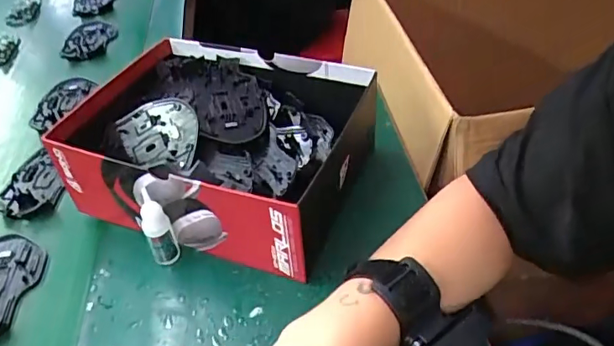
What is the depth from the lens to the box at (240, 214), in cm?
46.7
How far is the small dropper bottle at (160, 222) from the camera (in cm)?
41.2
